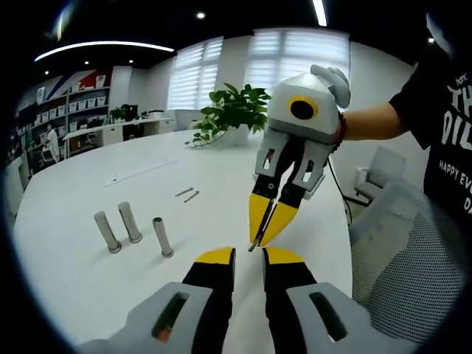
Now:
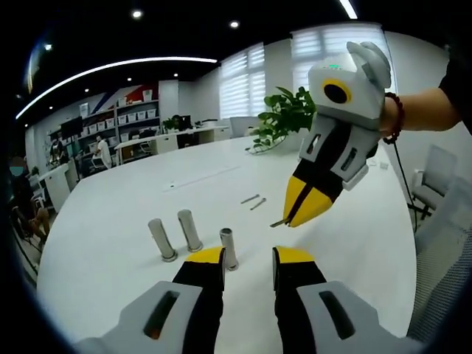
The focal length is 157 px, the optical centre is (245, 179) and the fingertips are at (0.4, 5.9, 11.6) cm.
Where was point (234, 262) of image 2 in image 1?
[169, 250]
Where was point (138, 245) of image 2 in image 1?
[87, 239]
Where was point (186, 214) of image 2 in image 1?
[126, 206]
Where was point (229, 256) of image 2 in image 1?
[162, 243]
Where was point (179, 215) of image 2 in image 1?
[119, 207]
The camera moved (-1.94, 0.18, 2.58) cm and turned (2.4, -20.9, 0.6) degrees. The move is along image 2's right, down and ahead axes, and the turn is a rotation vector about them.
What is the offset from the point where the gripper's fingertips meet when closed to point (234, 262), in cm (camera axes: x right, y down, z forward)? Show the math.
Match in image 1: (169, 250)
Lens distortion: too large to triangulate
Depth ≈ 17.8 cm
Right of the camera ≈ -1.3 cm
Down from the camera ≈ 10.6 cm
Offset = (right, down, depth) − fingertips = (-1.3, 10.6, 17.8) − (0.4, 5.9, 11.6) = (-1.7, 4.7, 6.2) cm
Between the fingers? no
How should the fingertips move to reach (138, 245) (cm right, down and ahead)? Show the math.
Match in image 1: (87, 239)
Lens distortion: too large to triangulate
Depth ≈ 20.3 cm
Right of the camera ≈ -18.3 cm
Down from the camera ≈ 11.4 cm
Offset = (right, down, depth) − fingertips = (-18.3, 11.4, 20.3) − (0.4, 5.9, 11.6) = (-18.7, 5.5, 8.7) cm
Between the fingers? no
